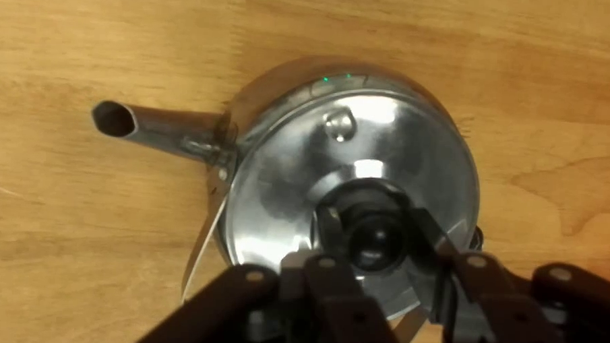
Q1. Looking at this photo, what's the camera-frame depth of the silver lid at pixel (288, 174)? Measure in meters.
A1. Roughly 0.170 m.

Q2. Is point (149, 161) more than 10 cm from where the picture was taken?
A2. Yes.

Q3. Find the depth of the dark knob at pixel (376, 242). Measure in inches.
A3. That's 6.3 in.

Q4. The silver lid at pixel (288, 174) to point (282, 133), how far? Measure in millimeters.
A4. Roughly 14 mm in a straight line.

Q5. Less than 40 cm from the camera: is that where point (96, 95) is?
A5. Yes.

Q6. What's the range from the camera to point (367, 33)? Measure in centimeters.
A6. 24.5 cm, roughly.

